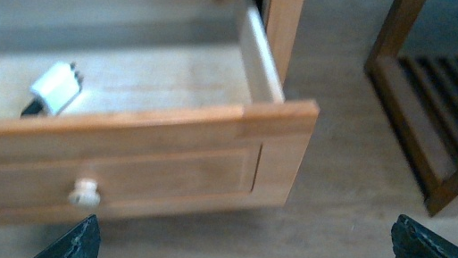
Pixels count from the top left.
Say whether the charger near <57, 87> is less than 62 centimetres from the pincer tips. Yep
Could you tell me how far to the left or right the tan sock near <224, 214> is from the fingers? I can't tell, because I don't see any tan sock.
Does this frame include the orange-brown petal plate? Nope
Do you have the drawer in sight? Yep
